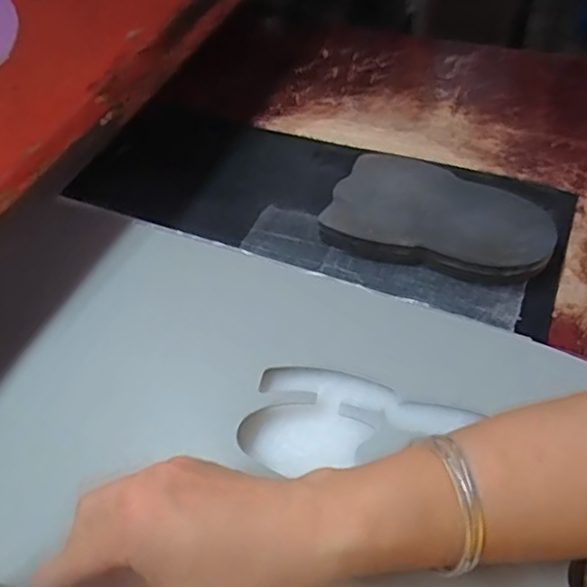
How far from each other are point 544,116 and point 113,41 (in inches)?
17.39

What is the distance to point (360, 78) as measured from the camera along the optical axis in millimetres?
733

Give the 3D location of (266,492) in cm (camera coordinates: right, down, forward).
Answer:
(-1.2, 8.7, 26.5)

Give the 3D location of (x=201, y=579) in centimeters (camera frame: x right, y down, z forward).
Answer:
(-3.6, 11.1, 23.6)

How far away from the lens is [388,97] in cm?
69.4

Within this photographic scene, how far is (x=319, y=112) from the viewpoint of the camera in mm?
681

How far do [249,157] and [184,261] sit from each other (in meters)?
0.191

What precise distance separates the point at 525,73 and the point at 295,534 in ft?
2.048

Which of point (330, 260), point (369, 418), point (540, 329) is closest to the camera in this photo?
point (369, 418)

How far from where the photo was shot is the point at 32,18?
41.7 cm

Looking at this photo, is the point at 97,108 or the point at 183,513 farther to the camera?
the point at 97,108

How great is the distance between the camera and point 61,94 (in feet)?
1.501

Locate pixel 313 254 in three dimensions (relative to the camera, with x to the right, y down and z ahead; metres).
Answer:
(0.018, -0.034, 0.532)

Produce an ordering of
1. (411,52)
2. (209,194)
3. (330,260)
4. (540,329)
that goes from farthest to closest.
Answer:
1. (411,52)
2. (209,194)
3. (330,260)
4. (540,329)

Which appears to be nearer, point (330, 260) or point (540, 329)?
point (540, 329)

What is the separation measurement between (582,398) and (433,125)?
0.431 metres

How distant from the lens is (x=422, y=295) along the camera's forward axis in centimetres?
49.6

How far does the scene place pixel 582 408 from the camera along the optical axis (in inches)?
10.96

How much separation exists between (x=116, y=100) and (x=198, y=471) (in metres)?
0.345

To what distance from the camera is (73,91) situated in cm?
46.7

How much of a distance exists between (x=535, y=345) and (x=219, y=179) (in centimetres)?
35.9

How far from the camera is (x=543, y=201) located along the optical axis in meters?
0.540

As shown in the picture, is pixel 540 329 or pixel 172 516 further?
pixel 540 329
